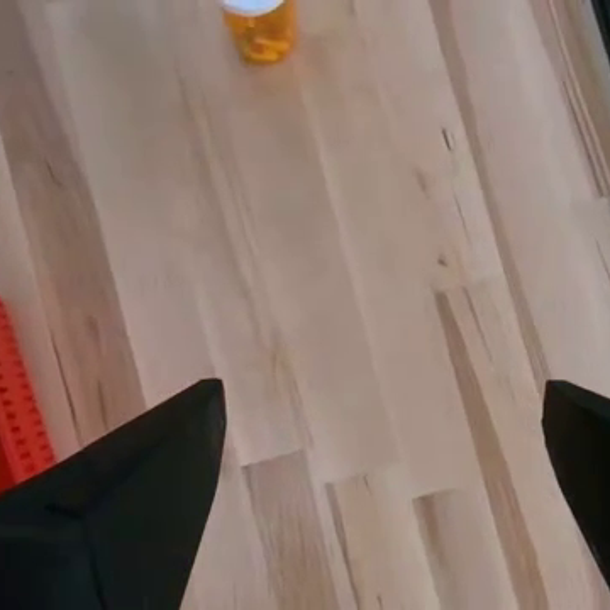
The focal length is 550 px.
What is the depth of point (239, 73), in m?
0.326
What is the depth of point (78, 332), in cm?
32.0
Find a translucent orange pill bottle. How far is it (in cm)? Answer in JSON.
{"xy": [260, 36], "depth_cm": 29.8}
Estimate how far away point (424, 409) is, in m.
0.320
